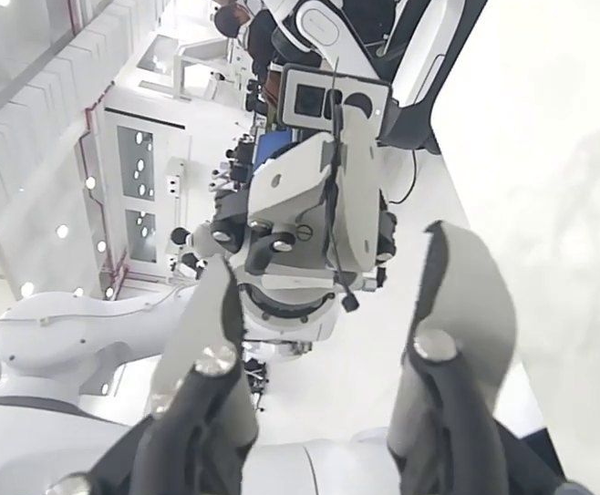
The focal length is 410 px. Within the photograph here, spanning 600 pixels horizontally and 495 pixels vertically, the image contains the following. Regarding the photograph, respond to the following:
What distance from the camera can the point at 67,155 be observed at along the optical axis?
450.1cm

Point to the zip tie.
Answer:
(350,303)

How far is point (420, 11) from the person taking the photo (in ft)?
4.35

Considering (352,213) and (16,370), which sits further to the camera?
(16,370)

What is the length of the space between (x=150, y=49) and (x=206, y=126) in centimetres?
125.3

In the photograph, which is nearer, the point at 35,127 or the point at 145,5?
the point at 35,127

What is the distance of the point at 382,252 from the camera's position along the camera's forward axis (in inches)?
7.49

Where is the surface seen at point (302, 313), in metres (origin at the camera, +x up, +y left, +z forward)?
(-0.045, -0.004, 0.278)

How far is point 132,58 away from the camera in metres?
5.02

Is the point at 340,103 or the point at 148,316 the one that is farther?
the point at 148,316

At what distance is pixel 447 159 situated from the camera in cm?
49.0

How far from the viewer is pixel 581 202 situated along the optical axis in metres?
0.27

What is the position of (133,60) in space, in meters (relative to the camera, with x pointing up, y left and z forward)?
(2.131, 1.843, 5.006)

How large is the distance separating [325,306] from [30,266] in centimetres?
495.4

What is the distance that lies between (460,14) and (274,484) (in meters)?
1.17

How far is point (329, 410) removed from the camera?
2313 mm

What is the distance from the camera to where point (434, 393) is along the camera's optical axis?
7.4 centimetres

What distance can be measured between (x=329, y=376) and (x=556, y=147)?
232.5 centimetres
